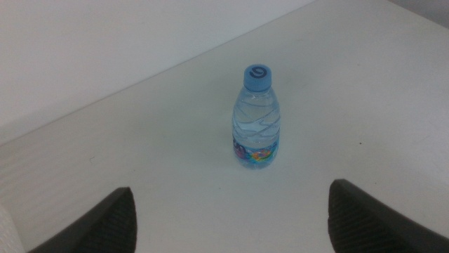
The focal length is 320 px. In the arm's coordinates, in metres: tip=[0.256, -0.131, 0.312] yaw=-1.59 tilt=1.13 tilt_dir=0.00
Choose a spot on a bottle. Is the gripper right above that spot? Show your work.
Bottle: pixel (256, 115)
Spot straight below the gripper: below the image
Offset right in the image: about 0.029 m
Offset up in the image: about 0.211 m
Image right, in the arm's axes = (cos(yaw), sin(yaw)) = (cos(-1.59), sin(-1.59)) = (-0.019, -1.000)
Image up, in the arm's axes = (-sin(yaw), cos(yaw)) = (1.000, -0.019)
Move = offset right * image right + offset up * image up = 0.029 * (-0.019, -1.000) + 0.211 * (1.000, -0.019) = (0.210, -0.033) m
Goal = tip + move = (0.256, -0.131) + (0.210, -0.033) = (0.466, -0.164) m
Distance to move = sqrt(0.210^2 + (-0.033)^2) = 0.213 m
Lined up (within 0.02 m)? 0.213 >= 0.02, so no
